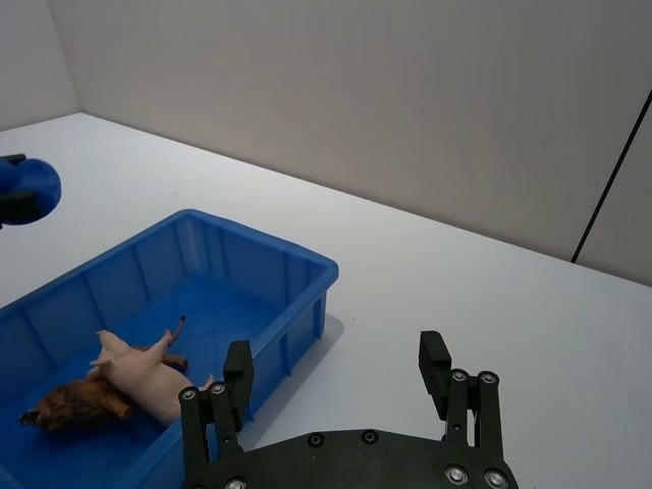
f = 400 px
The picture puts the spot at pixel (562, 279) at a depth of 44.0 centimetres.
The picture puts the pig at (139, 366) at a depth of 27.2 centimetres.
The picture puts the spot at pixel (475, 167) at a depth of 48.4 centimetres.
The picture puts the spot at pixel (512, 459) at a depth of 27.6 centimetres.
